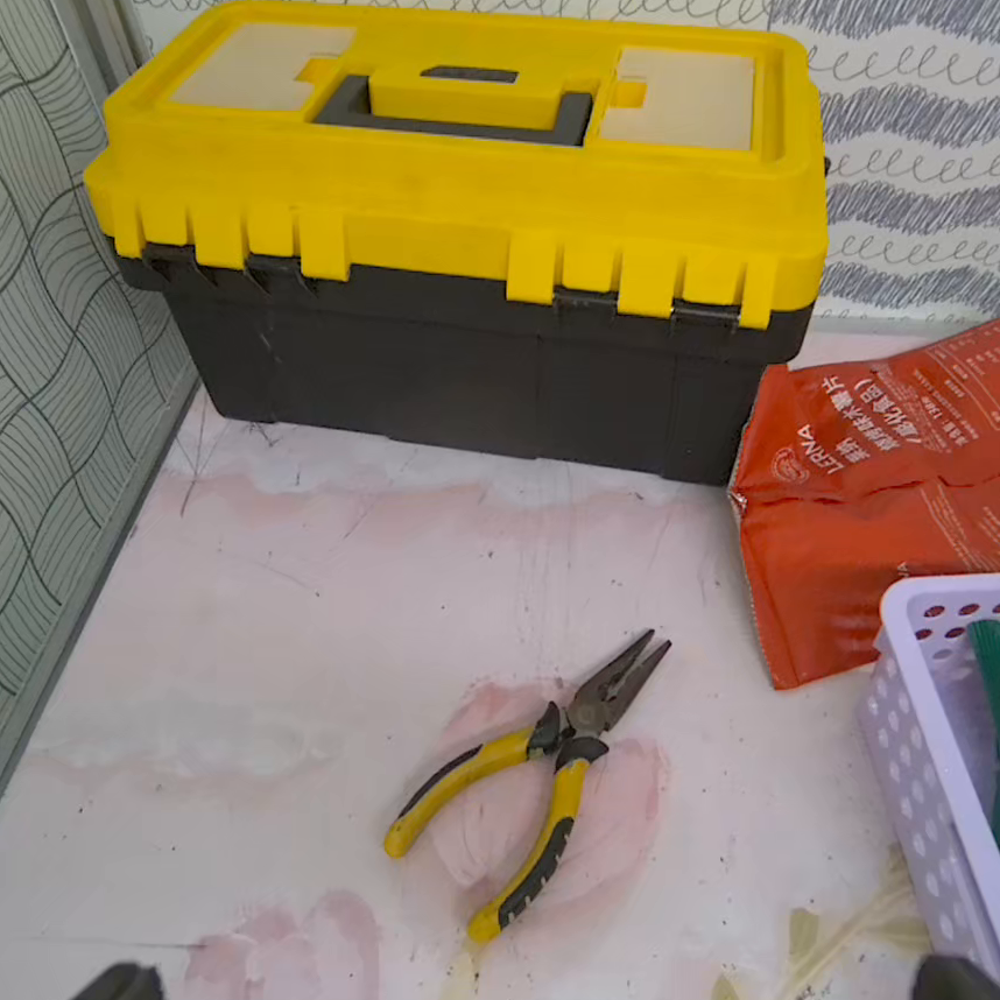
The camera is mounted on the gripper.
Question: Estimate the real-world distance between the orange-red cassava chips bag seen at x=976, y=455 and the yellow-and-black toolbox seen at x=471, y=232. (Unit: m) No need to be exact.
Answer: 0.31 m

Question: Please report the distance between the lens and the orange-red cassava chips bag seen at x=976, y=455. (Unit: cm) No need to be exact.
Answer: 46 cm

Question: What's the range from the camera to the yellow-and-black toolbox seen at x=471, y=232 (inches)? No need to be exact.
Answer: 14 in

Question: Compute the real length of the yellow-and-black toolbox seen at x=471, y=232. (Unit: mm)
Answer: 341 mm

